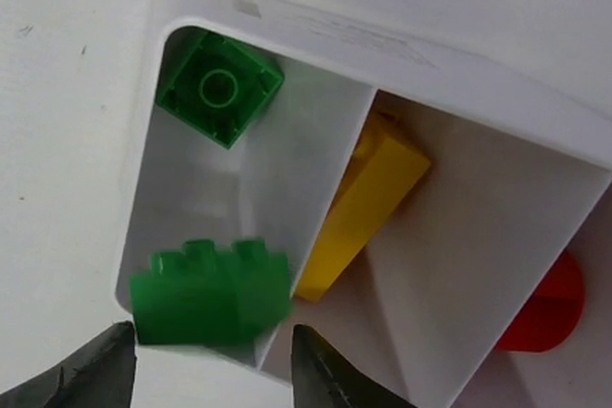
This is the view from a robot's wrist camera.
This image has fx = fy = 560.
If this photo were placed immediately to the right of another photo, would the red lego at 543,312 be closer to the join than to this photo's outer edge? No
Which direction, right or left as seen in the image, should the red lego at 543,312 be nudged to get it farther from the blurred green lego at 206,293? Right
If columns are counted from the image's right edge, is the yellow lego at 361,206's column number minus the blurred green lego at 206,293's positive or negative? Negative
